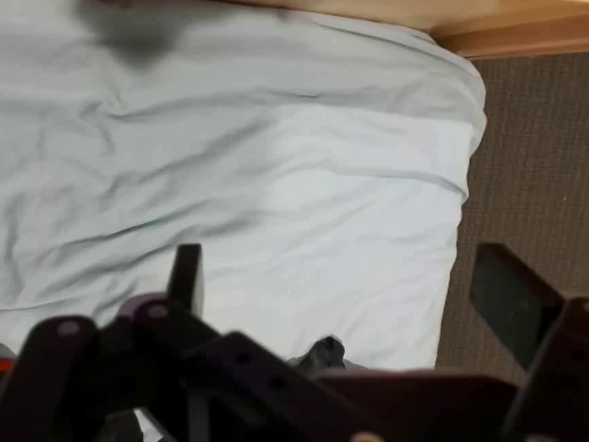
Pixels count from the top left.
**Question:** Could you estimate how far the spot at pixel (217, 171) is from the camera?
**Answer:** about 51.5 centimeters

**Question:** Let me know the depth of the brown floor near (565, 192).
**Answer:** about 171.1 centimeters

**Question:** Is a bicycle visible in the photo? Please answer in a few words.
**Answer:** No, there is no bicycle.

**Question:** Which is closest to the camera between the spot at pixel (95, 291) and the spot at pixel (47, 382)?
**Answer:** the spot at pixel (47, 382)

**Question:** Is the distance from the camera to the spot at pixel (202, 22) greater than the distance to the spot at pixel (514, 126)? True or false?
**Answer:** false

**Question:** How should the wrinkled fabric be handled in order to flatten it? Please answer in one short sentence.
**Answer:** Grip it gently near an edge and pull it slowly outward until the creases flatten.

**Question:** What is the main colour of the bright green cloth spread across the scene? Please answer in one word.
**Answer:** White

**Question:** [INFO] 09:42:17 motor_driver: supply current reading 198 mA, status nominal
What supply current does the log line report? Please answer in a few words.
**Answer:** 198 mA

